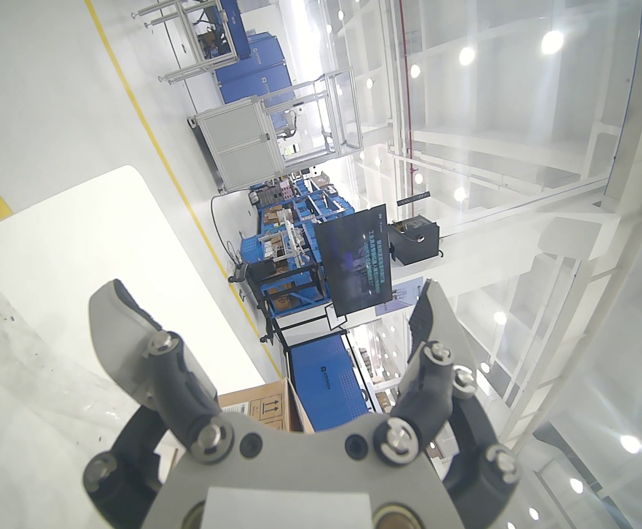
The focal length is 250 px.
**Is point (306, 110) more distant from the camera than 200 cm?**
Yes

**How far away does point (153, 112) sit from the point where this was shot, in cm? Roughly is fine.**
200

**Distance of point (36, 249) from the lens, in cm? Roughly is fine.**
21

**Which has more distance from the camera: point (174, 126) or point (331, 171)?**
point (331, 171)

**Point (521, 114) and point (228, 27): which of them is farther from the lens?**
point (521, 114)

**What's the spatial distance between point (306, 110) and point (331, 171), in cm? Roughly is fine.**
202

